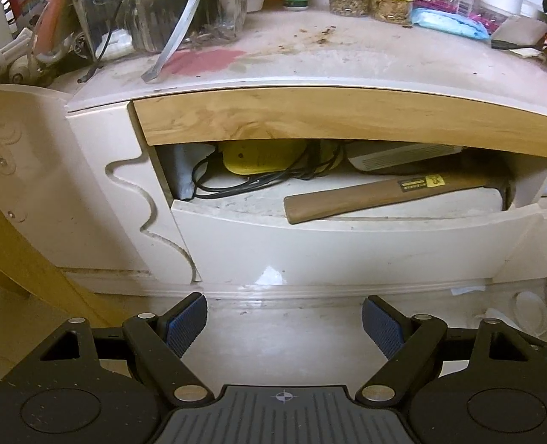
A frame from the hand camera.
How far is the wooden-handled hammer seen at x=379, y=194 from me, looking through this camera? Report lengths in metres. Round it. Leave out the unit.

0.34

The metal strip seen at x=184, y=24 is how far from the camera? Report lengths in metres. Round it. Leave out the unit.

0.22

Quick one: depth of the cream drawer seen at x=328, y=242? Report lengths in metres. Round it. Leave out the unit.

0.35

Between pixel x=212, y=334 and pixel x=330, y=237, which is further from where the shot was taken?

pixel x=212, y=334

Compared with pixel x=53, y=24, is pixel x=504, y=334 farther from the camera?

No.

